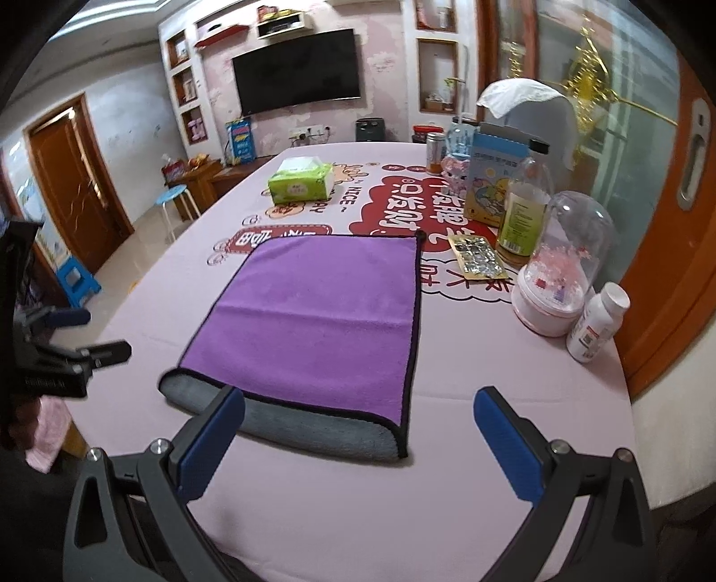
**Question:** The spot at pixel [198, 254] is how far from the camera? Use centimeters.
**Answer:** 48.8 centimeters

**Question:** The spot at pixel [128, 290] is how far from the camera? Use centimeters.
**Answer:** 169.2 centimeters

**Question:** The spot at pixel [253, 410] is how far from the camera? Use centimeters.
**Answer:** 25.5 centimeters

**Question:** The spot at pixel [368, 383] is how far from the camera? Use centimeters.
**Answer:** 27.7 centimeters

**Question:** The spot at pixel [371, 88] is how far from the camera? Use centimeters.
**Answer:** 165.7 centimeters

**Question:** The spot at pixel [167, 280] is how far from the camera? Use centimeters.
**Answer:** 44.3 centimeters

**Question:** I'd like the distance from the camera to the spot at pixel [591, 255]. Use centimeters.
**Answer:** 22.7 centimeters

